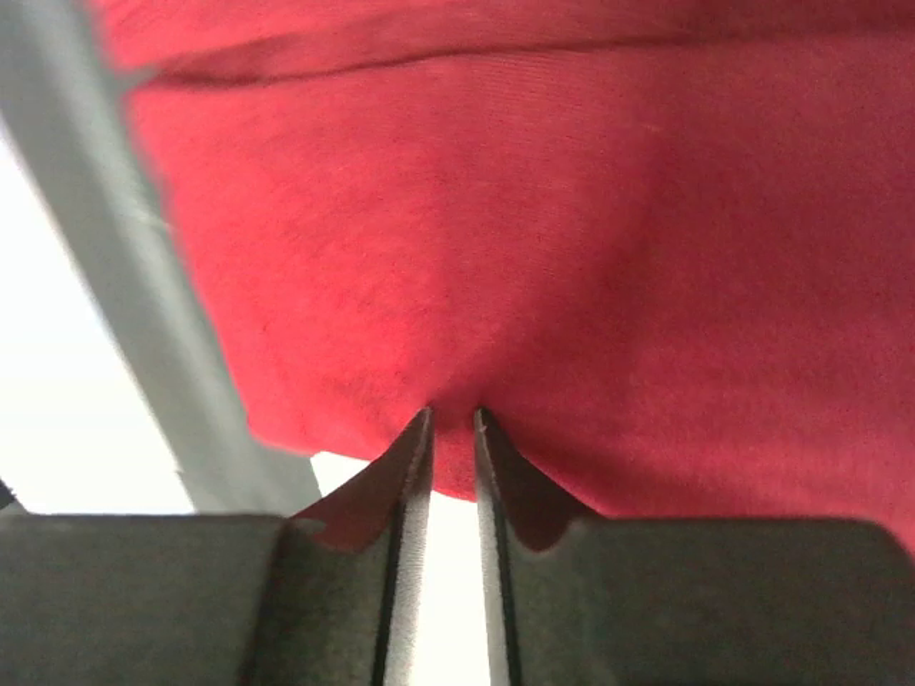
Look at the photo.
Would a move to the left bring the gripper in line with the maroon cloth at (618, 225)? (yes/no)
Answer:
no
Along the line the hand is pointing, how far ahead of the fingertips does the maroon cloth lie? Report lengths in centimetres. Digits only.
Answer:
0.6
